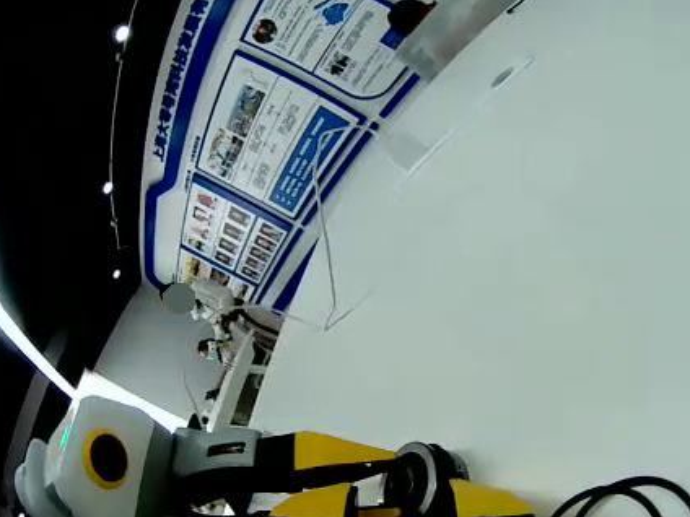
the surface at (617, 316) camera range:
9.3 centimeters
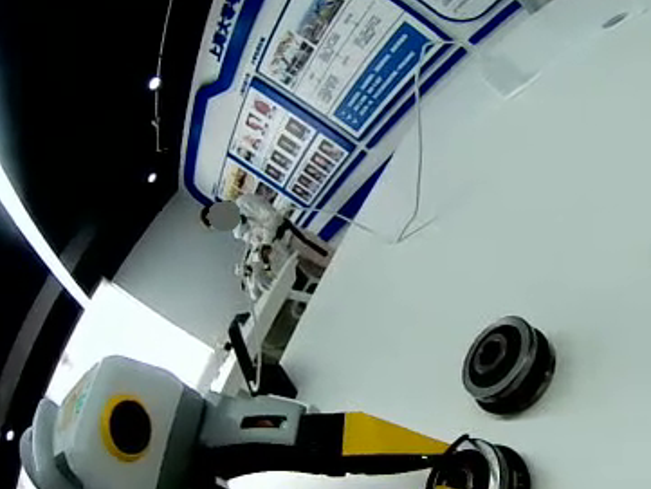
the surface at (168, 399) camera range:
15.9 centimeters
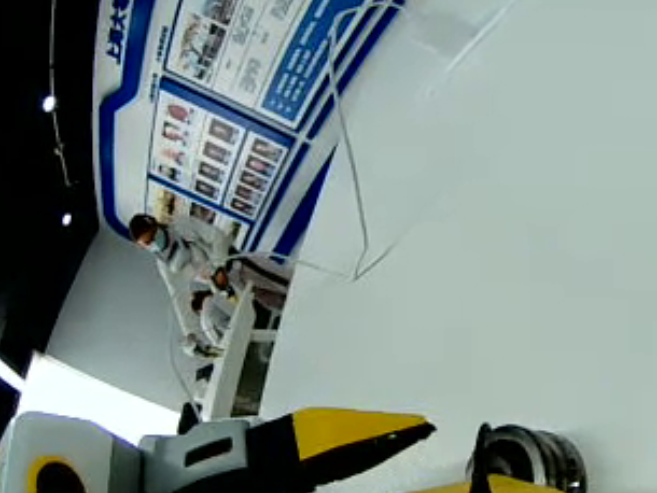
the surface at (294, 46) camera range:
242.4 centimeters
